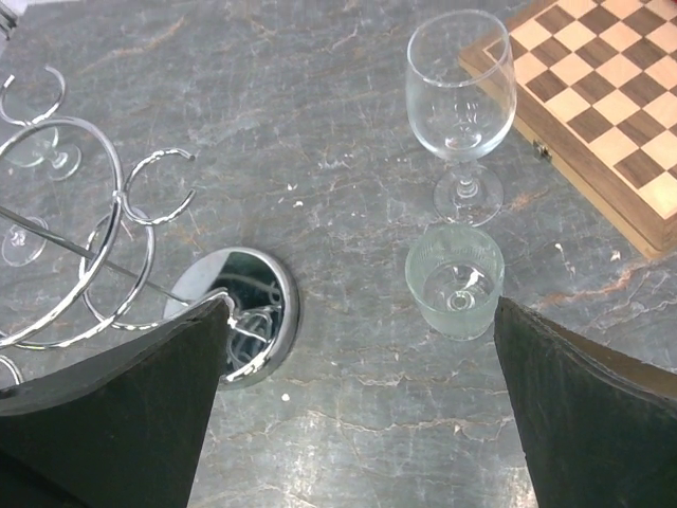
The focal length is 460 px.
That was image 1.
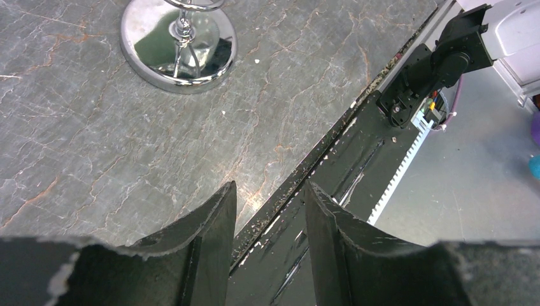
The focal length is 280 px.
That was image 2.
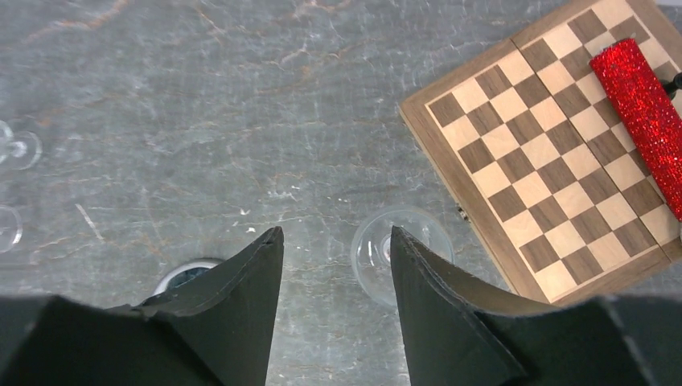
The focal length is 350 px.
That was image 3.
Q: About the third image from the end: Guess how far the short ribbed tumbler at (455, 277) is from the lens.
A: around 42.9 cm
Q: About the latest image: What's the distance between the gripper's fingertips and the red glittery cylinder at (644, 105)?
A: around 36.6 cm
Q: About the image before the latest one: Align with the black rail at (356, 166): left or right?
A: right
